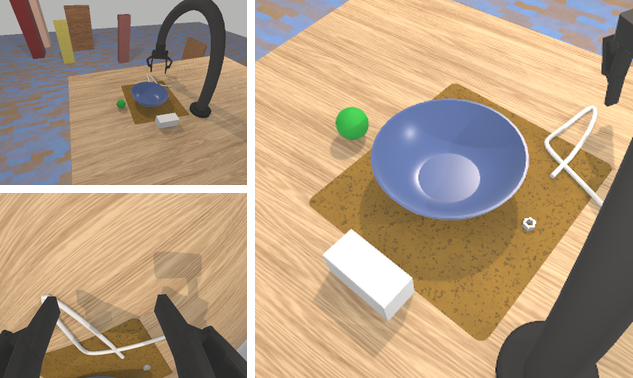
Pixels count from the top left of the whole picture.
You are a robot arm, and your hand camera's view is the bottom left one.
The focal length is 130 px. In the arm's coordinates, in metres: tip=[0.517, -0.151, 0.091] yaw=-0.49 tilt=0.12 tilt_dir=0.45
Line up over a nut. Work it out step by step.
Nut: at (146, 367)
Spot straight below the gripper: (104, 288)
Gap right in the image ~ 0.074 m
Gap up in the image ~ -0.178 m
Image right, in the arm's axes = (cos(yaw), sin(yaw)) = (cos(-0.49), sin(-0.49)) = (0.882, -0.471)
Image up, in the arm's axes = (-sin(yaw), cos(yaw)) = (0.471, 0.882)
Move = gap right * image right + gap up * image up = 0.074 * (0.882, -0.471) + (-0.178) * (0.471, 0.882) = (-0.019, -0.192) m
New position = tip + move = (0.517, -0.151) + (-0.019, -0.192) = (0.498, -0.343) m
Distance to move = sqrt((-0.019)**2 + (-0.192)**2) = 0.193 m
Lined up already (within 0.02 m)? 0.193 >= 0.02, so no
